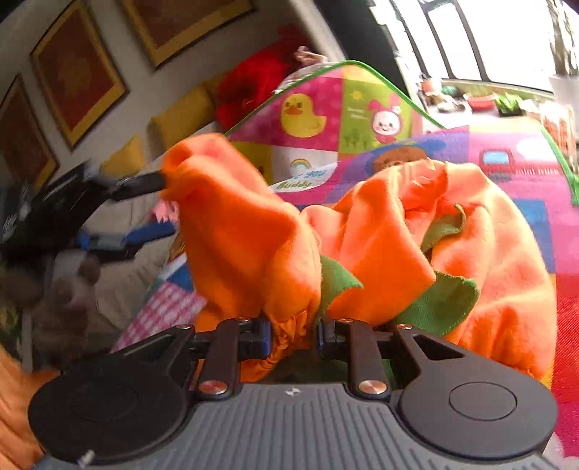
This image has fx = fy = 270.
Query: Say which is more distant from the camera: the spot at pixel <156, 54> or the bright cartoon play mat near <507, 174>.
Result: spot at pixel <156, 54>
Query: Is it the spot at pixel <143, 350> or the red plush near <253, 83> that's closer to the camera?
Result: spot at pixel <143, 350>
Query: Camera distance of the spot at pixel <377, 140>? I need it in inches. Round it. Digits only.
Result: 25
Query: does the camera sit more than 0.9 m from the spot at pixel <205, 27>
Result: Yes
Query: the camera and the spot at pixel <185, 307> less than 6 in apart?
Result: No
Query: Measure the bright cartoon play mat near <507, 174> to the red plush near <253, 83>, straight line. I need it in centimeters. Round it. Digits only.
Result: 107
